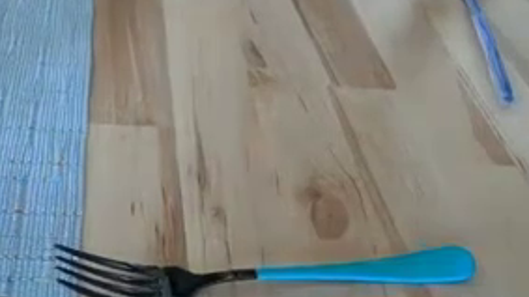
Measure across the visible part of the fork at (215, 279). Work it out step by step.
Physical size ≈ 16.9 cm
Edges: (56, 279), (466, 280)
Size in pixels = sqrt((466 - 56)^2 + (280 - 279)^2) = 410 px
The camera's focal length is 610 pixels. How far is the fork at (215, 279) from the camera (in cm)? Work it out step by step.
Depth = focal length * physical size / size in pixels = 610 * 16.9 / 410 = 25.1 cm
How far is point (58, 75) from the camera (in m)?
0.323
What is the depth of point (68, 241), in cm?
24.6
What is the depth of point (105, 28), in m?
0.360
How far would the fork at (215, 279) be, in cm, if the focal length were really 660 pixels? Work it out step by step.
Depth = focal length * physical size / size in pixels = 660 * 16.9 / 410 = 27.2 cm
